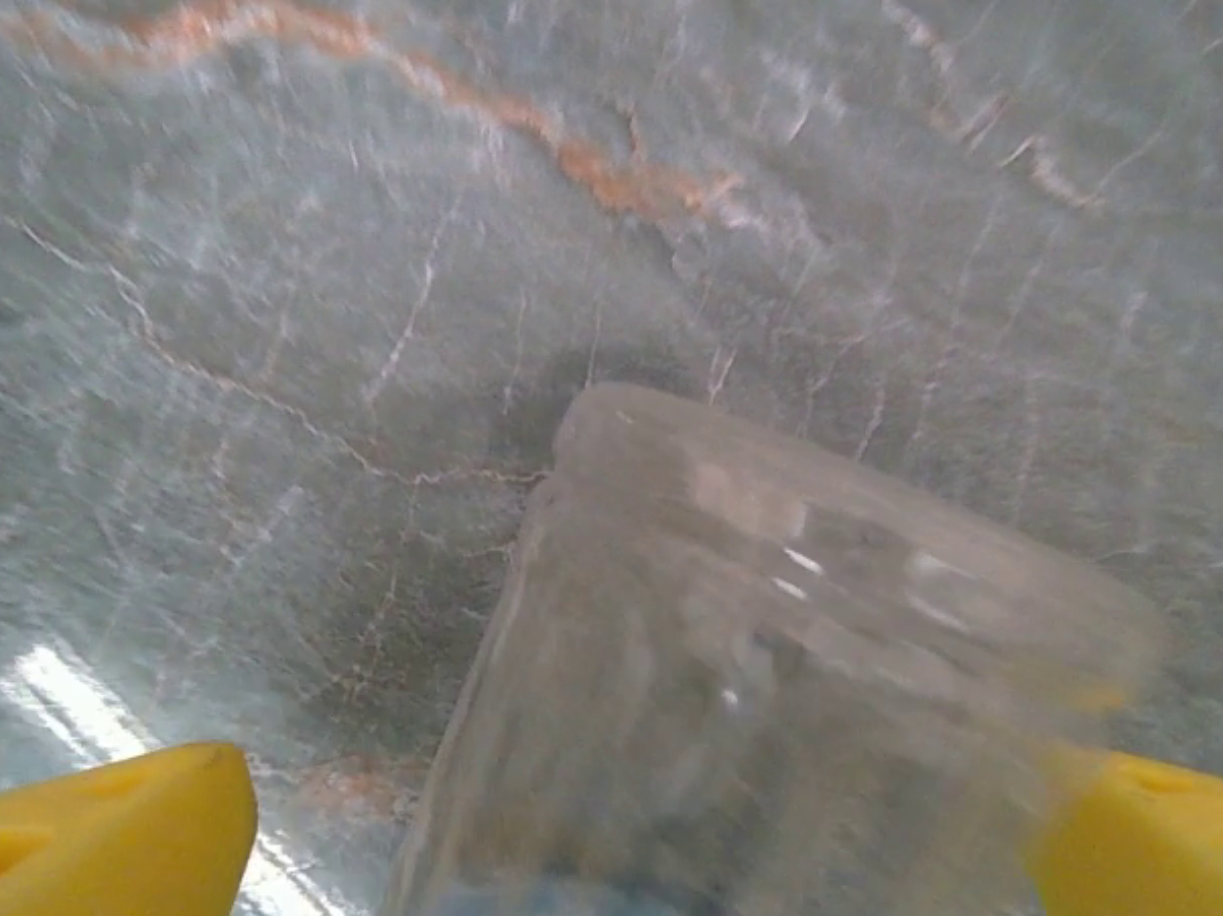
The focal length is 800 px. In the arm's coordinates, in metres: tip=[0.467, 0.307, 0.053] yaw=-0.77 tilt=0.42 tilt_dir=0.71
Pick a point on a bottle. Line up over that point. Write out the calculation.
Bottle: at (775, 691)
Where the gripper would land: (628, 713)
Offset right in the picture ≈ 0.021 m
Offset up in the picture ≈ 0.003 m
Picture right, in the arm's axes = (cos(yaw), sin(yaw)) = (cos(-0.77), sin(-0.77)) = (0.718, -0.696)
Picture up, in the arm's axes = (-sin(yaw), cos(yaw)) = (0.696, 0.718)
Move = offset right × picture right + offset up × picture up = 0.021 × (0.718, -0.696) + 0.003 × (0.696, 0.718) = (0.017, -0.012) m
Goal = tip + move = (0.467, 0.307) + (0.017, -0.012) = (0.484, 0.295) m
Length of the move = √(0.017² + (-0.012)²) = 0.021 m
Lined up to begin with (within 0.02 m)? 0.021 ≥ 0.02, so no
